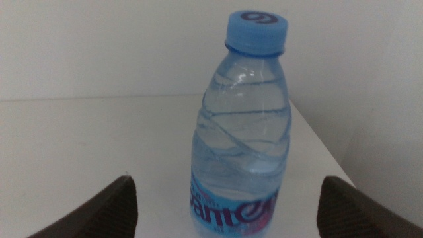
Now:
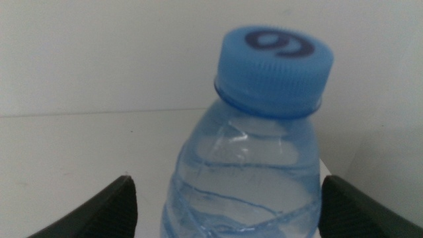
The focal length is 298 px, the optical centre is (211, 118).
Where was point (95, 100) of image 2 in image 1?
[131, 86]
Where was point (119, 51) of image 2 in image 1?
[152, 46]
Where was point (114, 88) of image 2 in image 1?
[146, 76]
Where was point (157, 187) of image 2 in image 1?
[183, 147]
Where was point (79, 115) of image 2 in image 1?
[119, 98]
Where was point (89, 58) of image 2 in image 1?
[129, 52]
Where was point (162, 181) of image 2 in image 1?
[187, 143]
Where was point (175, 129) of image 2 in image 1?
[195, 109]
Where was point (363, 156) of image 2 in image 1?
[358, 138]
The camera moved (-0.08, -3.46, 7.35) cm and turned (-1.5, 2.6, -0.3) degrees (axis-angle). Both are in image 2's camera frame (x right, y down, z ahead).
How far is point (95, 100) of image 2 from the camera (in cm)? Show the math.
Match in image 1: (131, 86)
Lens distortion: small
With the camera's turn undone = (131, 86) rotated by (1.5, -2.6, 0.3) degrees = (116, 77)
Shift in y = 77 - 100 = -23 px
Pixels from centre = 77 - 118 = -41 px
Depth = (focal length × move down - pixels from centre × move ahead) / shift = (298 × (-3.46) - (-41) × 7.35) / (-23) = (-1031.08 - (-301.35)) / (-23) = -729.73 / (-23) = 31.7 cm
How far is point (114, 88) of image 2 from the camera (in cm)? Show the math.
Match in image 1: (146, 76)
Lens distortion: small
With the camera's turn undone = (146, 76) rotated by (1.5, -2.6, 0.3) degrees = (132, 67)
Shift in y = 67 - 88 = -21 px
Pixels from centre = 67 - 118 = -51 px
Depth = (focal length × move down - pixels from centre × move ahead) / shift = (298 × (-3.46) - (-51) × 7.35) / (-21) = (-1031.08 - (-374.85)) / (-21) = -656.23 / (-21) = 31.2 cm
